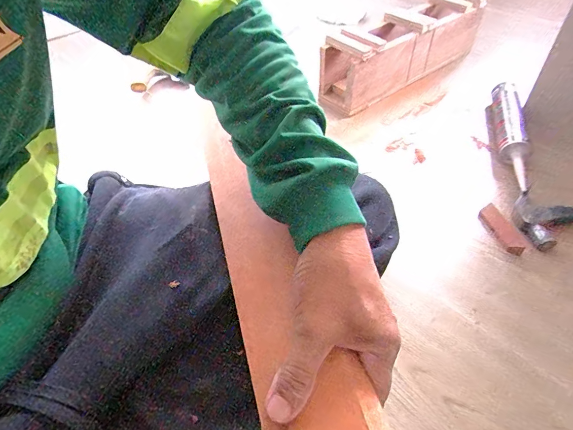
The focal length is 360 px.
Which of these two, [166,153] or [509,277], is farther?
[166,153]

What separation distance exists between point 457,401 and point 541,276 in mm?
216

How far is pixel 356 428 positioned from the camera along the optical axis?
0.798 feet

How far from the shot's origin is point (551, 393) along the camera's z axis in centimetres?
39.0

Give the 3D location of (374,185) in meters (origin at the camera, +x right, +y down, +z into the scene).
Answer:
(0.105, -0.036, 0.426)

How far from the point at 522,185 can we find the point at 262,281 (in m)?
0.475

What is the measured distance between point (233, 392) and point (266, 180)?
0.588ft

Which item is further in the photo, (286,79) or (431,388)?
(431,388)

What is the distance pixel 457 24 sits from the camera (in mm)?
860

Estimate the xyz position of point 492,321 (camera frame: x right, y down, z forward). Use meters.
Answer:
(0.253, 0.130, 0.448)

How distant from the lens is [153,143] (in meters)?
0.926

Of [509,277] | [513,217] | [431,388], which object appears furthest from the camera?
[513,217]

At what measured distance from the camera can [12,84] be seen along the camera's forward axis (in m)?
0.226

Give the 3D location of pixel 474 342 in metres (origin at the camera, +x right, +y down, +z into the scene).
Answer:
(0.223, 0.151, 0.433)

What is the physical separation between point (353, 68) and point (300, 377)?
62.6 cm

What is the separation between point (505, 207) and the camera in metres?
0.564

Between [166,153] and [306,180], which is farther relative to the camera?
[166,153]

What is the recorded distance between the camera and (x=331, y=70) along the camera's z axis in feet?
2.561

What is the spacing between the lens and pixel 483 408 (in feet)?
1.256

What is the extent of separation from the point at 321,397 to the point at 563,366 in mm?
323

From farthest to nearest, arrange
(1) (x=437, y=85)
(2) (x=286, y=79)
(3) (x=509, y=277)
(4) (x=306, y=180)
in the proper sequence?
(1) (x=437, y=85), (3) (x=509, y=277), (2) (x=286, y=79), (4) (x=306, y=180)

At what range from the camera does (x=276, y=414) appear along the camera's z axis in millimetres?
253
